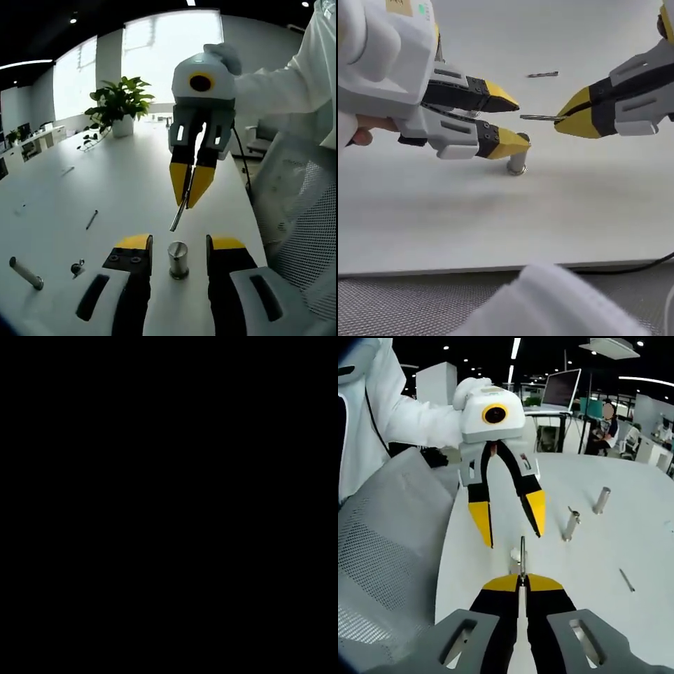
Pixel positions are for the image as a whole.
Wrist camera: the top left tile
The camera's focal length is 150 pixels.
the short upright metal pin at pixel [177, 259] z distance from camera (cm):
12.7
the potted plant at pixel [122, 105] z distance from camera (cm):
73.5
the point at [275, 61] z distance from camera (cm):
143.4
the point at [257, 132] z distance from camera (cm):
163.6
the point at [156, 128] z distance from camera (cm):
98.0
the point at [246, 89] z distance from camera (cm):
20.1
